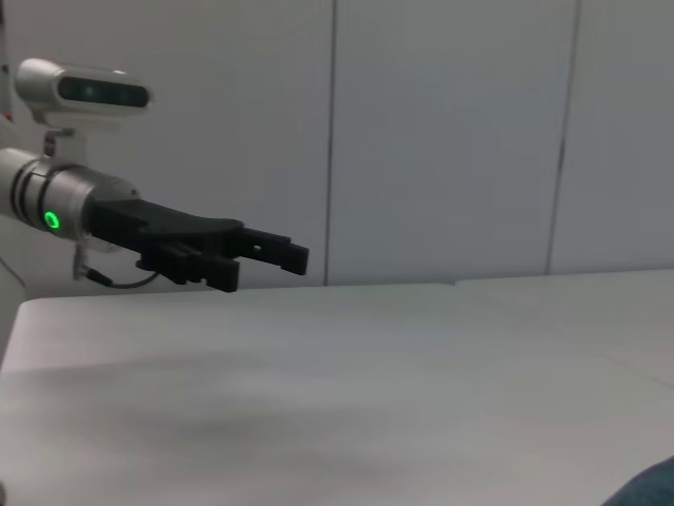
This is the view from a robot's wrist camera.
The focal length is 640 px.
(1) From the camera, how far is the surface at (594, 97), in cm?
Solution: 99.3 cm.
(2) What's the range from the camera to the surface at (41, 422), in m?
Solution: Estimated at 0.485 m.
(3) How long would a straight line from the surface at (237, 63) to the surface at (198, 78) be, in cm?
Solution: Straight line: 5.2 cm.
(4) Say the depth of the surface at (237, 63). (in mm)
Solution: Approximately 809 mm.
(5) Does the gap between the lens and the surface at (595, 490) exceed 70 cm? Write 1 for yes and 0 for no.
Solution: 0
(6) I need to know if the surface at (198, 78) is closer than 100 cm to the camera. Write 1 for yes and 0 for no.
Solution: 1
